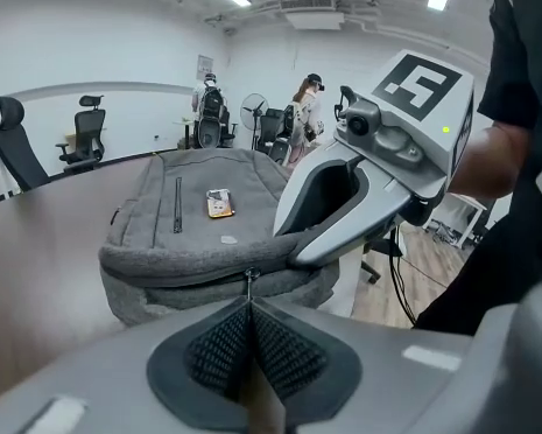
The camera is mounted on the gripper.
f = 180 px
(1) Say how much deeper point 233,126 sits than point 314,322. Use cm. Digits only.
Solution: 382.4
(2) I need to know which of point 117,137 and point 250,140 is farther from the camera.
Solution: point 250,140
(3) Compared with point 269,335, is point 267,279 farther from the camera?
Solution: Yes
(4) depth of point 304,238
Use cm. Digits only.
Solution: 13.6
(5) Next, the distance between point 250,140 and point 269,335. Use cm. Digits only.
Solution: 423.1
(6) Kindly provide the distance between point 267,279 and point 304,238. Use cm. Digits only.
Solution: 4.2
